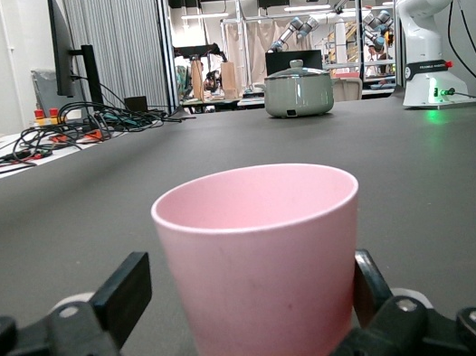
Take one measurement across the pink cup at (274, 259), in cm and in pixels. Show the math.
Real span ≈ 6.7 cm
Edges: (167, 259), (354, 259)
Apparent span = 354 - 167 = 187 px
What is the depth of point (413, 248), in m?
0.24
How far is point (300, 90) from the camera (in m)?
1.15
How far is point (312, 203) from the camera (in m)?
0.16
